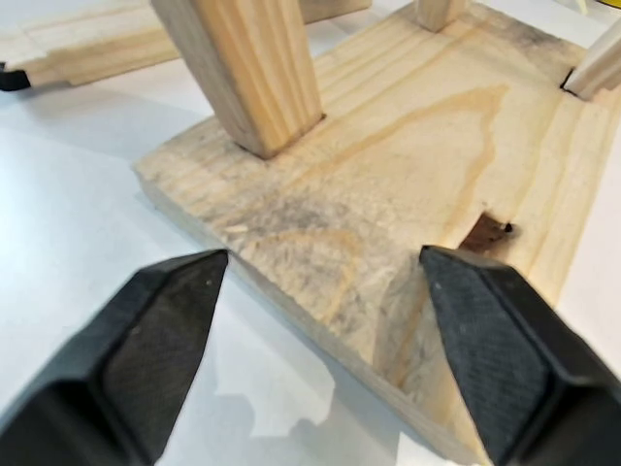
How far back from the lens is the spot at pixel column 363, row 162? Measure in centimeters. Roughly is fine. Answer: 12 cm
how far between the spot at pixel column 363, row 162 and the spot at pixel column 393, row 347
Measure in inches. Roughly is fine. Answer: 3 in
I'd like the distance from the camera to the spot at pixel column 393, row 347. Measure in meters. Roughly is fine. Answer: 0.09 m
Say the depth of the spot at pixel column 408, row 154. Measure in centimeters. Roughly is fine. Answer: 13 cm
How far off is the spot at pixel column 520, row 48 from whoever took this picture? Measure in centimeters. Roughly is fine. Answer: 18 cm
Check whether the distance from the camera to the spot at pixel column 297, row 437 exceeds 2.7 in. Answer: yes
